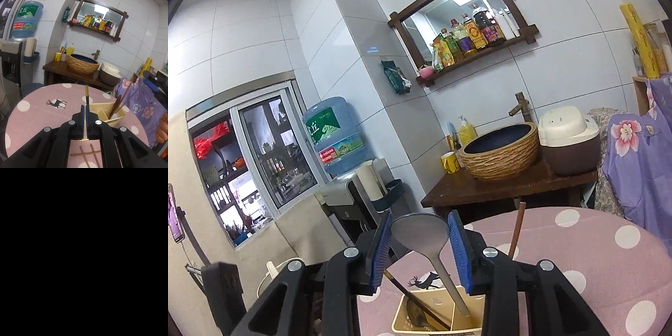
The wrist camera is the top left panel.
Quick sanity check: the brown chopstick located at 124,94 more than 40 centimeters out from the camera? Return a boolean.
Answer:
False
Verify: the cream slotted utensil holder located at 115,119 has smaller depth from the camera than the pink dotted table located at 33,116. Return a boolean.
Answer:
True
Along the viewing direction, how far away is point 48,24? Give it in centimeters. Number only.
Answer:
57.9
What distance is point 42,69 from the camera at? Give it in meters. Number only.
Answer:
0.820
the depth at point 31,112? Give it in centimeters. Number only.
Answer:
28.7
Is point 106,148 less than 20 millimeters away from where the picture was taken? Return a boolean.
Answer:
False
